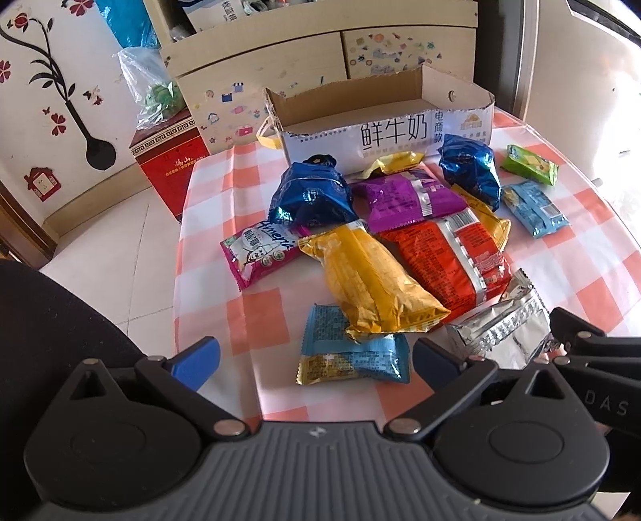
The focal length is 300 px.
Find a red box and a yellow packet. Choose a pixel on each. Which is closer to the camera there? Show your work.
Red box: at (165, 150), depth ~ 60.9 cm
Yellow packet: at (379, 299), depth ~ 19.4 cm
Depths: 19.4 < 60.9
Closer to the camera: yellow packet
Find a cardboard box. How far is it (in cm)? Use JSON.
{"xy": [339, 131], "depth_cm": 29.6}
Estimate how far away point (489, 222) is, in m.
0.248
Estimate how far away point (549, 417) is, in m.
0.050
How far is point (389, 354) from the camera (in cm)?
21.1
